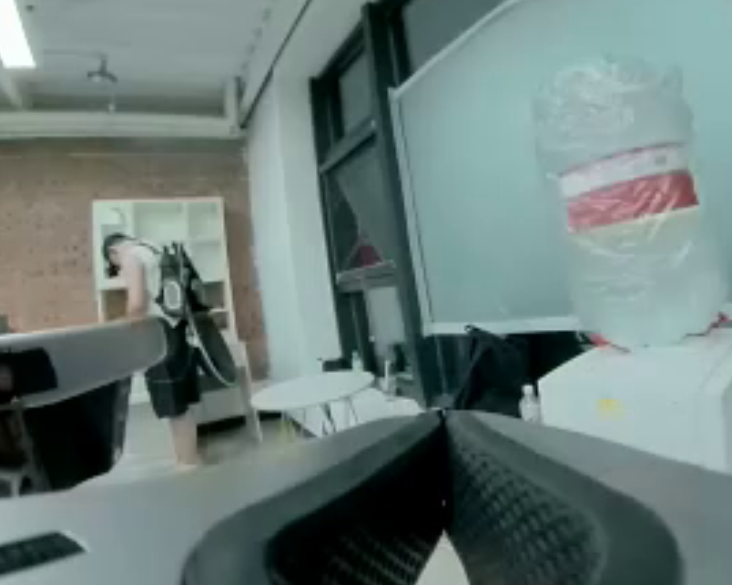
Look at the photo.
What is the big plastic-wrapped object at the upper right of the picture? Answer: It is a large water bottle sitting upside down on a white water dispenser.
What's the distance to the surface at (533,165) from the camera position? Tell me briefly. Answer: Maybe 1.41 m.
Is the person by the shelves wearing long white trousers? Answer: No, the person is wearing dark shorts.
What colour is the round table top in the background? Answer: White
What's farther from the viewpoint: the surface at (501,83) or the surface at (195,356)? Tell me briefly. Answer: My answer is the surface at (195,356).
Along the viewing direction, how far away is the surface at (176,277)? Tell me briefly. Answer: The surface at (176,277) sits about 2.46 m away.
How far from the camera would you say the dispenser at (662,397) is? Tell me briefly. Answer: Looks like 0.49 m.
